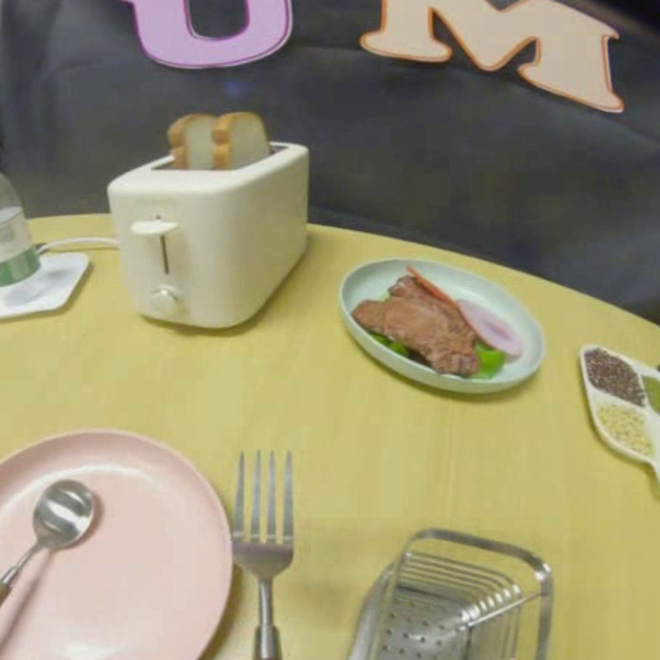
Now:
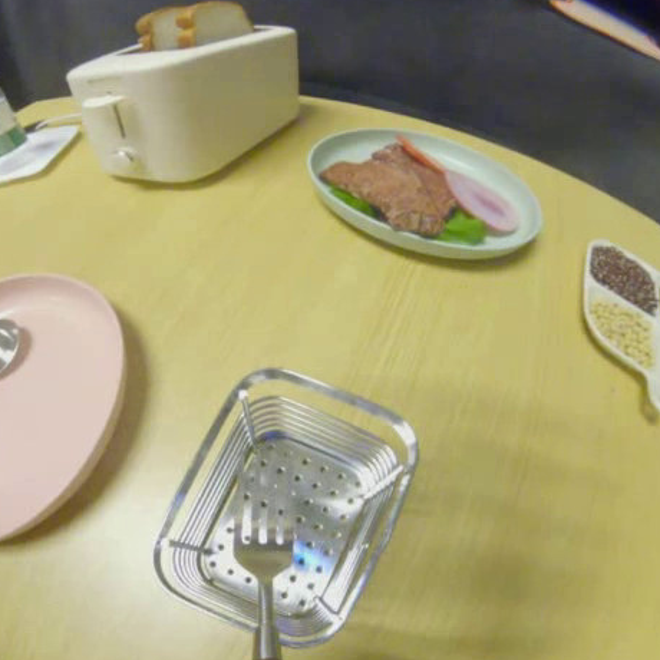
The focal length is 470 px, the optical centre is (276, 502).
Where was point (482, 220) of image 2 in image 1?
[498, 348]
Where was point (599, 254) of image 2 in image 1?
[590, 359]
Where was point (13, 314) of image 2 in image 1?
[75, 475]
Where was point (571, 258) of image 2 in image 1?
[570, 369]
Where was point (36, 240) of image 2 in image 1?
[75, 388]
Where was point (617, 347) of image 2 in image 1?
[625, 446]
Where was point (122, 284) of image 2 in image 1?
[183, 442]
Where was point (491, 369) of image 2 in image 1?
[536, 491]
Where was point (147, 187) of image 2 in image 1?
[184, 332]
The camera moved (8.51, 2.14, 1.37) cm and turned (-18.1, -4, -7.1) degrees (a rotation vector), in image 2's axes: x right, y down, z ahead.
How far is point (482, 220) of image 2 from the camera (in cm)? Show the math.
In image 1: (498, 348)
Lens distortion: too large to triangulate
Estimated depth ≈ 28.1 cm
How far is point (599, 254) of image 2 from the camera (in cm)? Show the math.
In image 1: (590, 359)
Lens distortion: too large to triangulate
Estimated depth ≈ 28.0 cm
